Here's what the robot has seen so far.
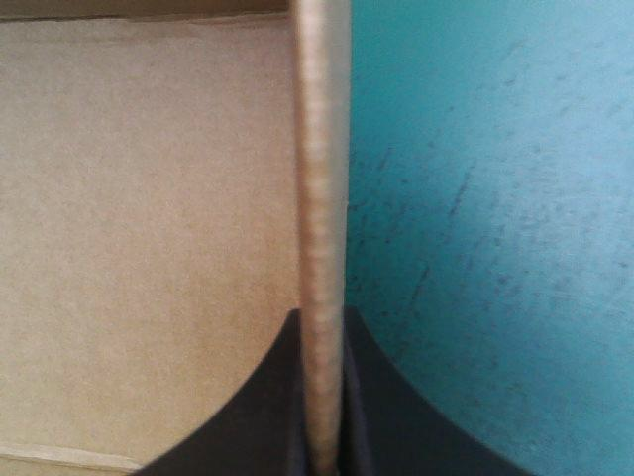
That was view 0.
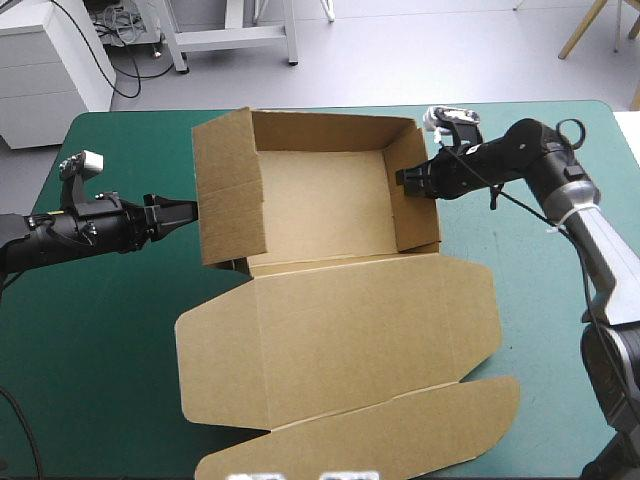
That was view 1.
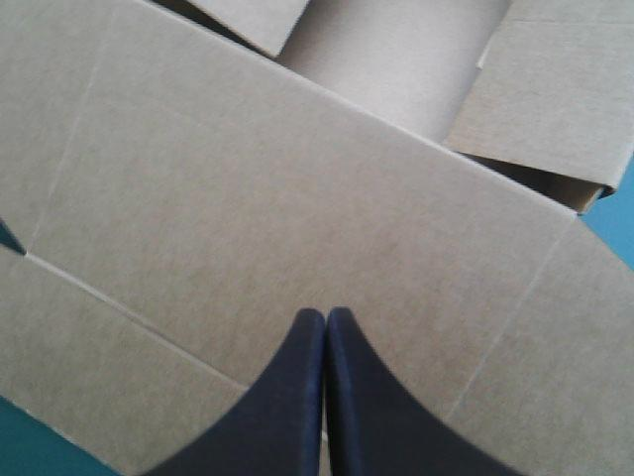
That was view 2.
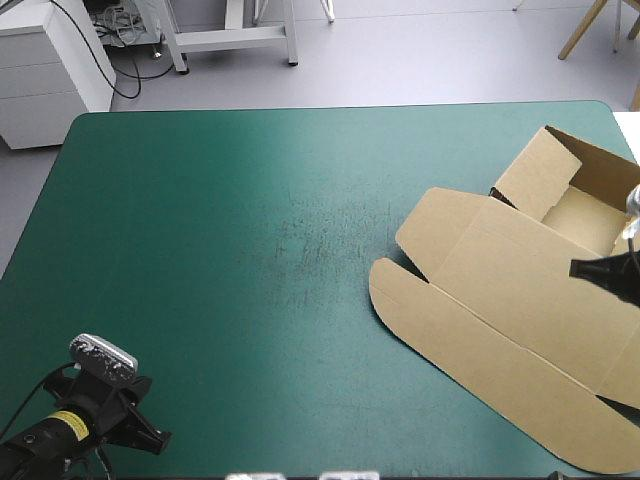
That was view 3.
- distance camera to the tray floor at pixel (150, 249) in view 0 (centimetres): 17.7
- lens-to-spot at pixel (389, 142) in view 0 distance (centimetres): 28.3
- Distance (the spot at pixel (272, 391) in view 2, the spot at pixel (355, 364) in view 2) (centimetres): 1.7
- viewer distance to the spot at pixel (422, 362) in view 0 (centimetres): 25.1
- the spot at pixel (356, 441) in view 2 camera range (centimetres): 6.7
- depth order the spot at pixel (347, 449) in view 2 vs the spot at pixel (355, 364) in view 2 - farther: spot at pixel (355, 364) in view 2
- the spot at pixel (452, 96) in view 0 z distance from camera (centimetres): 27.3
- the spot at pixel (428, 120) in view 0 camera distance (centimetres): 27.6
